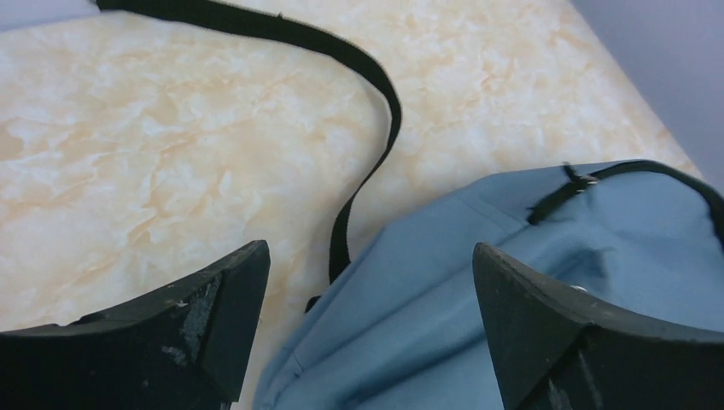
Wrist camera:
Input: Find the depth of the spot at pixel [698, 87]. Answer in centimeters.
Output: 48.6 centimeters.
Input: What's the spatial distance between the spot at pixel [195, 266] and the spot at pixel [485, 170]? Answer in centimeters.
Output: 26.5 centimeters.
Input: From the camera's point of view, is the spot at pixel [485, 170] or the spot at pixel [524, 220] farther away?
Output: The spot at pixel [485, 170].
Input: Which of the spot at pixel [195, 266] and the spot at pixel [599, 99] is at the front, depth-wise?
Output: The spot at pixel [195, 266].
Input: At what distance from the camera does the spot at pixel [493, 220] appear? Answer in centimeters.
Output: 23.2 centimeters.
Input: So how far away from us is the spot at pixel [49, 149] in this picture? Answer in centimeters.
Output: 24.0 centimeters.
